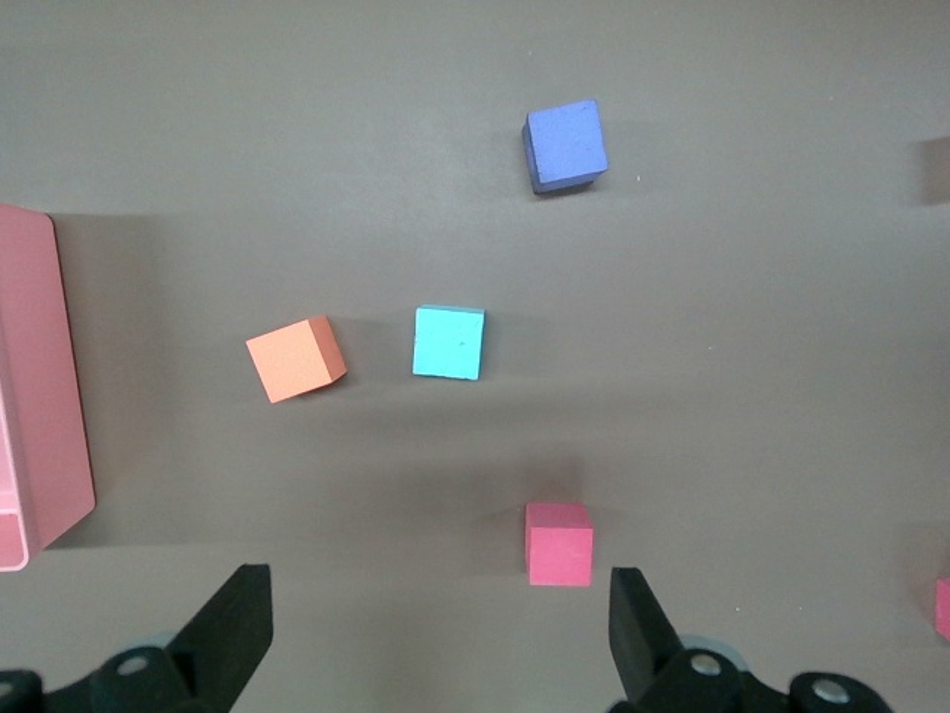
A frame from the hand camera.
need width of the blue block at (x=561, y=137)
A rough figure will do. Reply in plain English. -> Probably around 6 cm.
